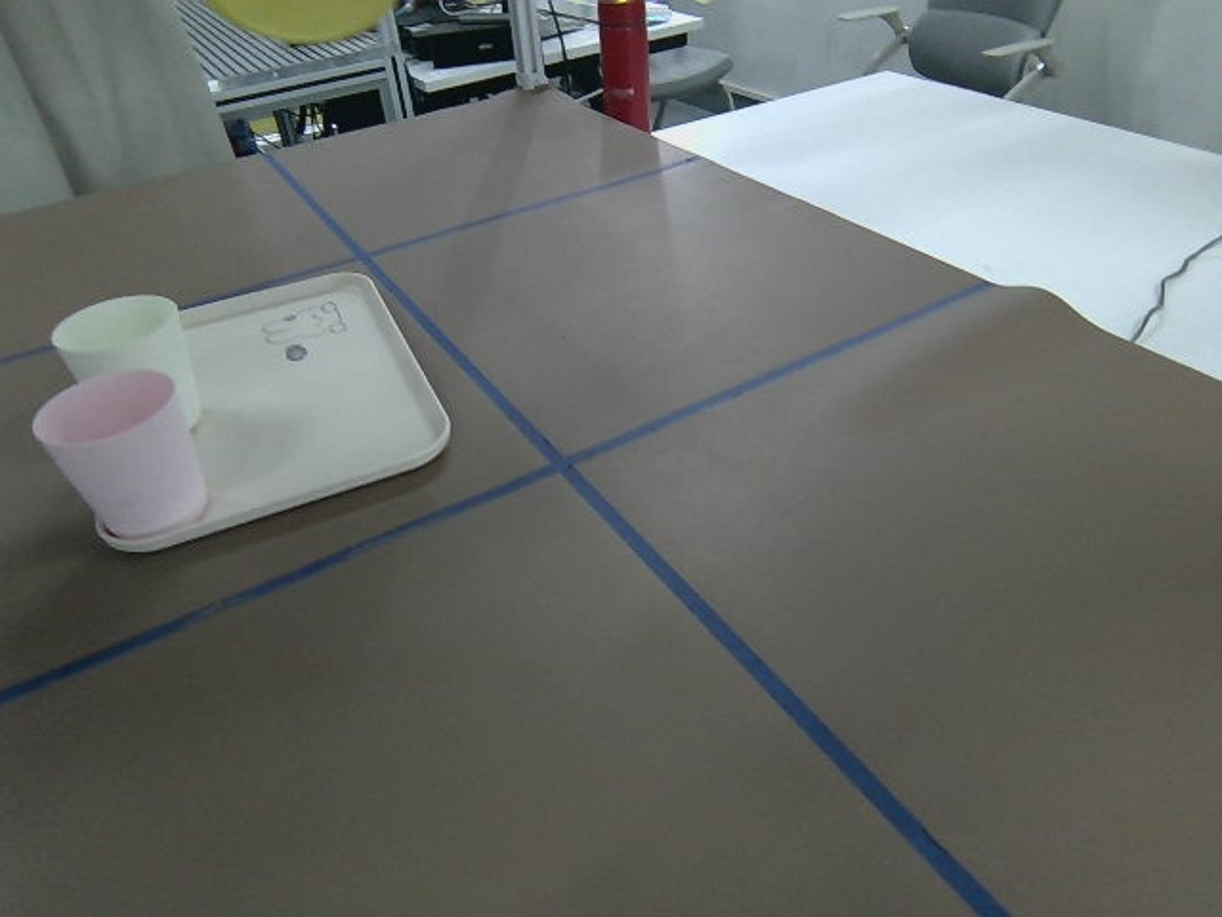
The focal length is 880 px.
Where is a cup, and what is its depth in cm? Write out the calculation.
Position in the image: (117, 434)
Edges: (93, 376), (146, 535)
Size in the image = √((146 − 93)² + (535 − 376)²) = 168 px
True size ≈ 10.0 cm
Depth = focal length × true size ÷ size in the image = 880 × 10.0 ÷ 168 = 52.4 cm
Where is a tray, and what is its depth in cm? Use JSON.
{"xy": [316, 392], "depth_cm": 65.6}
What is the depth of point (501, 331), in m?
0.714
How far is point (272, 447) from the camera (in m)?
0.603
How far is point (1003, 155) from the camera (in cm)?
122.4
